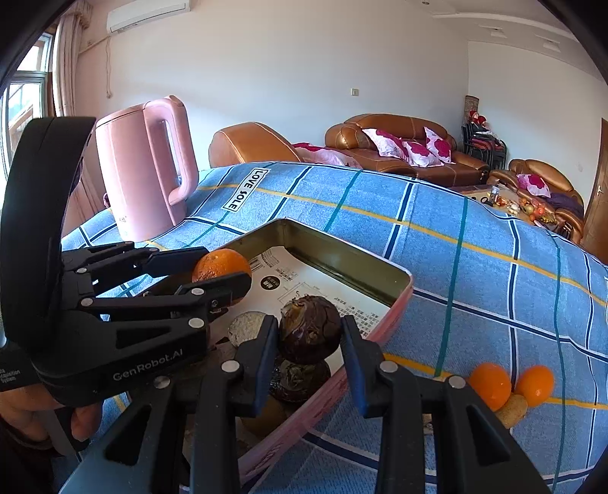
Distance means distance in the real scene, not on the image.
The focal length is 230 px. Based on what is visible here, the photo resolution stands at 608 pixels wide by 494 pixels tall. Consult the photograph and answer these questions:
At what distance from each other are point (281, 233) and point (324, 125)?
2.412 meters

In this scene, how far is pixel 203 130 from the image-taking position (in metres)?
1.746

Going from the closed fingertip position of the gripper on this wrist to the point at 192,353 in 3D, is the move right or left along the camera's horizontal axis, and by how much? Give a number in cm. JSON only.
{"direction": "left", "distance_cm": 4.9}

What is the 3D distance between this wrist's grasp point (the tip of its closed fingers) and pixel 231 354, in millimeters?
76

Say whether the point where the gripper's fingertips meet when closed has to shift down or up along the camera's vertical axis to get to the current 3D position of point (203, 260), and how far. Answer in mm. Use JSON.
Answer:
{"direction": "up", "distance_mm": 38}

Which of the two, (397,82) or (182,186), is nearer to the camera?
(182,186)

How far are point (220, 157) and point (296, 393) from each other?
1.365 metres

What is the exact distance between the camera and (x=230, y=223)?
313mm

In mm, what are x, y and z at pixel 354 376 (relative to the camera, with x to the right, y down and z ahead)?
(18, 44, 80)

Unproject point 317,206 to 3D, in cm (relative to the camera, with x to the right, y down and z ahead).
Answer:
(1.4, -7.2, 29.6)

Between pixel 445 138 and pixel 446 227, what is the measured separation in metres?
3.298

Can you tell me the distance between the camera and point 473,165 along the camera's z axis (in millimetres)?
2263

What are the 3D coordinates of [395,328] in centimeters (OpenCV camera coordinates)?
(6.9, 5.1, 16.6)

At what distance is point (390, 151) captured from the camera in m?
1.846

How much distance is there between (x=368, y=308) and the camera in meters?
0.193

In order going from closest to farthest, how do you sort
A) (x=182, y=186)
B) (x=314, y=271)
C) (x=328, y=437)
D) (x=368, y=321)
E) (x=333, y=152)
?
(x=328, y=437)
(x=368, y=321)
(x=314, y=271)
(x=182, y=186)
(x=333, y=152)

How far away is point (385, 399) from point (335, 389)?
0.052 m

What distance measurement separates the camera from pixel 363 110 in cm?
221.9

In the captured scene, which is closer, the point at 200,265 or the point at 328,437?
the point at 328,437

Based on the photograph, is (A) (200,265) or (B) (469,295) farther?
(B) (469,295)

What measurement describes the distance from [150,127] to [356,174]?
310mm

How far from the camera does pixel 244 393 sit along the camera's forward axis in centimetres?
6.7

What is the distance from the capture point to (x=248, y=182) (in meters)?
0.353

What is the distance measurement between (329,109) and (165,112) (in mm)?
2382

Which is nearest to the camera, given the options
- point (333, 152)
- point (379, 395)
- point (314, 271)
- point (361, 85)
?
point (379, 395)

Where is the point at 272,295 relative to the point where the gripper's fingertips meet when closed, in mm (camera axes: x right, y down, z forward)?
(-33, -5, 84)

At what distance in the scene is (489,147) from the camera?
7.531 feet
